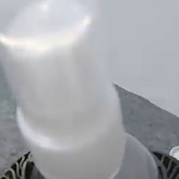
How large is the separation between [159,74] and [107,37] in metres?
0.116

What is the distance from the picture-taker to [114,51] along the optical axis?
0.553 meters

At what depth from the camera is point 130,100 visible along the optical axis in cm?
53.4

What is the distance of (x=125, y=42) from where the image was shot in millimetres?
531

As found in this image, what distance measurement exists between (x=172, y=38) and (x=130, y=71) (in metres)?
0.101

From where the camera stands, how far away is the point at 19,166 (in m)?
0.110

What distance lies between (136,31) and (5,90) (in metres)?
0.230

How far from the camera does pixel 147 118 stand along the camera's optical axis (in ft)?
1.614

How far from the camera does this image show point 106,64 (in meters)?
0.574

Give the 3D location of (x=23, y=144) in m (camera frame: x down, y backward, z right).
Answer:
(0.071, -0.425, -0.084)

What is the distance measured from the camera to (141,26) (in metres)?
0.499

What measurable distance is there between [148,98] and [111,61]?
0.093m

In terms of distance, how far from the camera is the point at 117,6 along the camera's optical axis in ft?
1.706

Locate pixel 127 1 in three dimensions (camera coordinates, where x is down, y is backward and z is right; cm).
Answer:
(-13.8, -50.4, 5.9)

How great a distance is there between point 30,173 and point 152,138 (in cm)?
36.2

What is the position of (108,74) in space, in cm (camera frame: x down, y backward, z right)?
(-2.8, -57.6, 3.4)

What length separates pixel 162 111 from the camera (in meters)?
0.513
